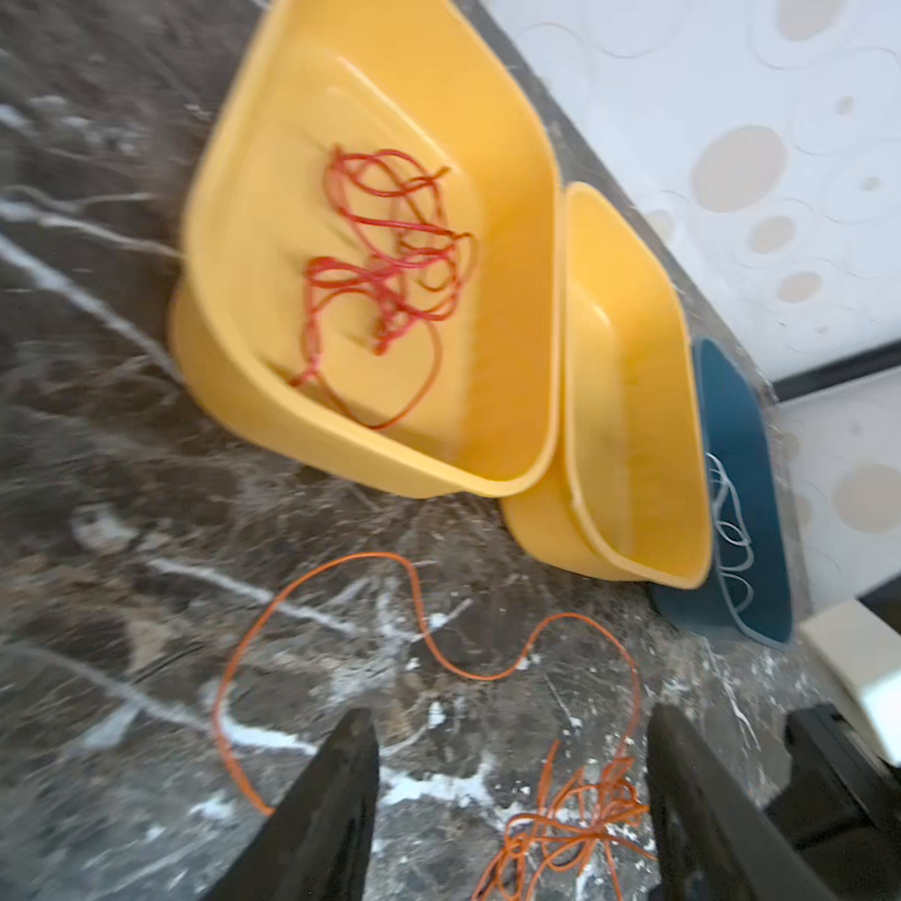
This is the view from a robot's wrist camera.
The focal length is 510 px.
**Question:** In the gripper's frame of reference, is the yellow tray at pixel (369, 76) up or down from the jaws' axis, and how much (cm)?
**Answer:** The gripper should go 13.7 centimetres up.

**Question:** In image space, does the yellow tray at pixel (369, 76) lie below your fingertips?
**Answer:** No.

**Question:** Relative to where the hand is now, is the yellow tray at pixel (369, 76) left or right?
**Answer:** Left, no doubt.

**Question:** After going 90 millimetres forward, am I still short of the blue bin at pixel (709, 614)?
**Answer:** Yes

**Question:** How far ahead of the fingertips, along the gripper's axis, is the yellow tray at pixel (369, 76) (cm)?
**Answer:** Looks like 28.5 centimetres.

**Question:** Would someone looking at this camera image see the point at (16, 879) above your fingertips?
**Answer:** No.

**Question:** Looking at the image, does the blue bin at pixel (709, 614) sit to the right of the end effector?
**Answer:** Yes

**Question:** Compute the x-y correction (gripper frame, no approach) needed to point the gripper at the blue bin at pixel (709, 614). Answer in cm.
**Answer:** You'd move 14.6 centimetres right and 17.2 centimetres down.

